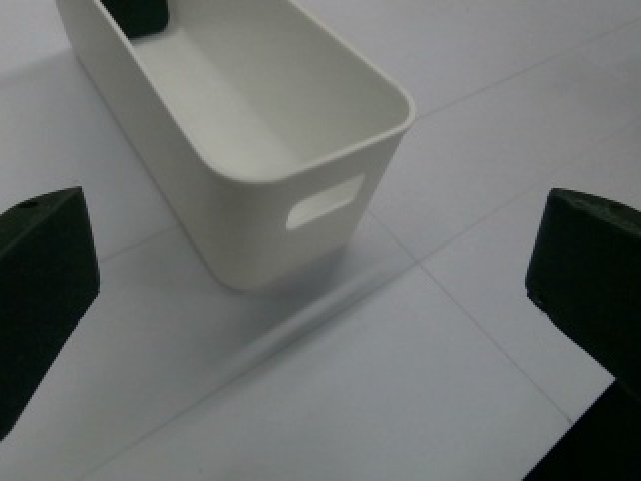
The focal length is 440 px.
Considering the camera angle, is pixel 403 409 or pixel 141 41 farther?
pixel 141 41

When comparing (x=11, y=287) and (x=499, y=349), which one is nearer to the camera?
(x=11, y=287)

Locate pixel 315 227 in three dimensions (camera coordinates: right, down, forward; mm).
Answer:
(-3, -6, 207)

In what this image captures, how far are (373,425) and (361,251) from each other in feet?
0.32

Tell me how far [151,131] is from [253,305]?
10.1 cm

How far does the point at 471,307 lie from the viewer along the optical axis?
9.79 inches

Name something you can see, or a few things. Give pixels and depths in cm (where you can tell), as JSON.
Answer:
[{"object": "case", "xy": [135, 11]}, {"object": "bin", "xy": [261, 129], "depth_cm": 30.0}]

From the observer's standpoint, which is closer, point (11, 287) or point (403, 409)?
point (11, 287)

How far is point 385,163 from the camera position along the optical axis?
7.75 inches

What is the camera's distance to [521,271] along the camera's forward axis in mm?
269

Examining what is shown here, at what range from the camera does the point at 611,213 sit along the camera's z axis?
0.08 meters

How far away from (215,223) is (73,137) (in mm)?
159

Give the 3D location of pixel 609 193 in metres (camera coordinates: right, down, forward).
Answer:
(0.205, -0.033, 0.325)

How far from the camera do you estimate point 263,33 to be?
0.26 meters

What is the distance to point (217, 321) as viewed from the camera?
0.710 ft

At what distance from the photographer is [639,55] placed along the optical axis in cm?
45.2

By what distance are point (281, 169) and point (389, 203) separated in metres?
0.07

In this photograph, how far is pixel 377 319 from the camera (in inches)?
9.19
